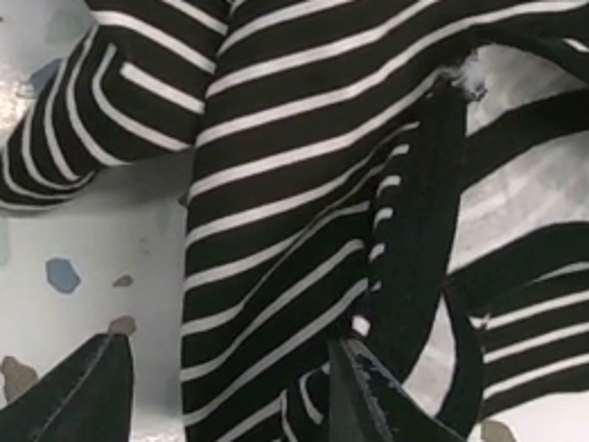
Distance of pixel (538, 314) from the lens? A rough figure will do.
About 10 inches

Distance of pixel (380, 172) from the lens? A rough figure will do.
About 7 inches

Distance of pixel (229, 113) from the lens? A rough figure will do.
About 7 inches

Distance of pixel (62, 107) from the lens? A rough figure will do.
About 7 inches

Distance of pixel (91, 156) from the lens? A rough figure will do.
About 7 inches

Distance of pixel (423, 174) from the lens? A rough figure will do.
About 7 inches

